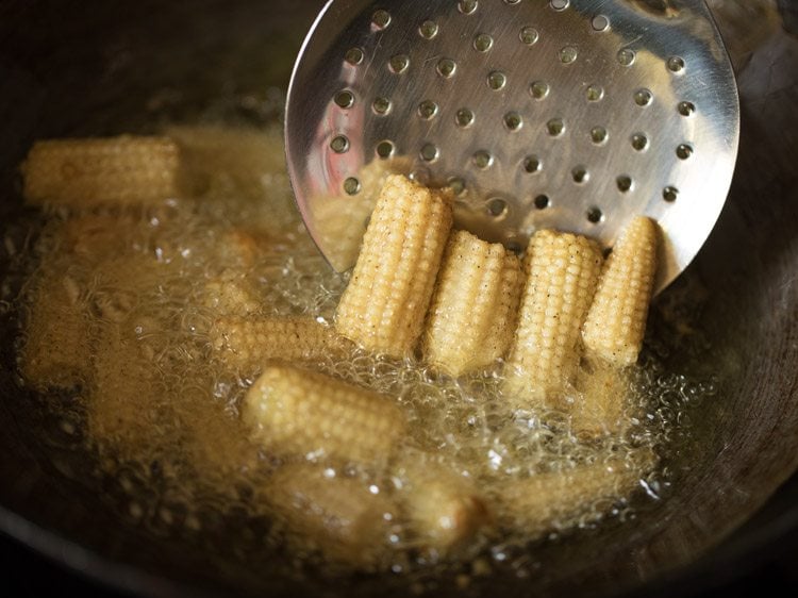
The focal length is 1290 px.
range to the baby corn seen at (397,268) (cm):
30
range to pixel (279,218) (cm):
35
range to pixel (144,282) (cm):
32
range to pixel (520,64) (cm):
30
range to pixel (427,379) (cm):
31
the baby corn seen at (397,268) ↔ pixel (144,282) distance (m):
0.07
